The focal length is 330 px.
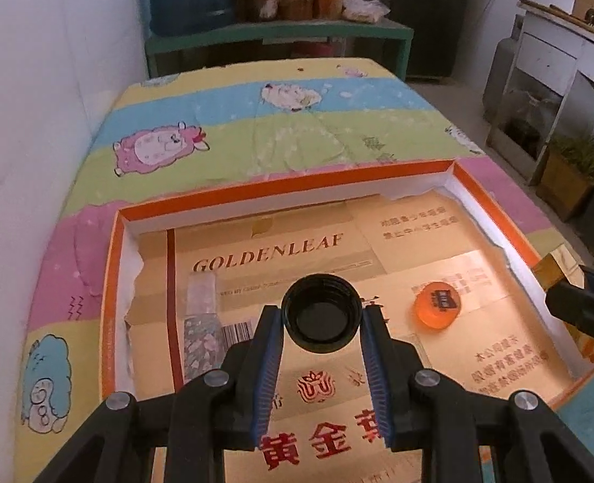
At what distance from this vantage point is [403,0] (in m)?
1.490

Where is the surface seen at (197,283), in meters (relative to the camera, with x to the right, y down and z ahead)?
(-0.061, 0.026, 0.196)

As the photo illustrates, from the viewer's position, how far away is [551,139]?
987 millimetres

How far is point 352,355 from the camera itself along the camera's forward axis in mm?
189

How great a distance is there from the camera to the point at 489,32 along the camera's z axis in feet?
5.120

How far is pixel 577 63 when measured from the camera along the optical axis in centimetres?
73.9

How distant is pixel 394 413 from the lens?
7.0 centimetres

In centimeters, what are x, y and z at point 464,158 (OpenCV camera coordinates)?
(19.7, -9.7, 34.6)

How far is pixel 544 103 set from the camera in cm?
105.8

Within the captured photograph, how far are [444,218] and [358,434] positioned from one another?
0.194m

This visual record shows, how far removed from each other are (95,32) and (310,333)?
55.8 centimetres

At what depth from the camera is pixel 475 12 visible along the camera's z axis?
1.589m

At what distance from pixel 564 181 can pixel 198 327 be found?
4.484ft

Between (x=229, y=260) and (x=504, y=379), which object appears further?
(x=229, y=260)

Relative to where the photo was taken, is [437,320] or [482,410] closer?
[482,410]

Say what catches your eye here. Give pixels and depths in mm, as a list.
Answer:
- black cap [322,311]: 127 mm
- tray [451,168]: 285 mm
- glittery tube [200,327]: 177 mm
- bench [278,31]: 794 mm
- orange disc [438,303]: 198 mm

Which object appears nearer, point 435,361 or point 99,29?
point 435,361

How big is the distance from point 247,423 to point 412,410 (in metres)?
0.041
